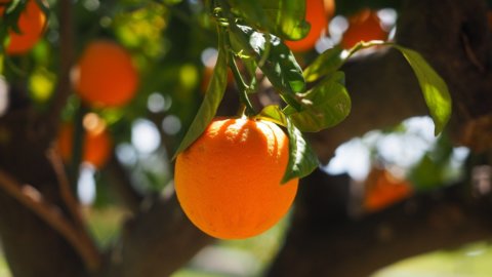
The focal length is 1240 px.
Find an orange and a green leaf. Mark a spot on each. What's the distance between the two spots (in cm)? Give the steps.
Orange: pixel (235, 179), depth ≈ 74.2 cm
Green leaf: pixel (208, 99), depth ≈ 74.2 cm
Offset across the image ≈ 5.1 cm
Depth offset = 74.2 - 74.2 = 0.0 cm
Total distance = √(offset across the image² + depth offset²) = √(5.1² + 0.0²) = 5.1 cm
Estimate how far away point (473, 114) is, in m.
0.942
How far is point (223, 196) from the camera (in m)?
0.743
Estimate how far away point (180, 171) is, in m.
0.763
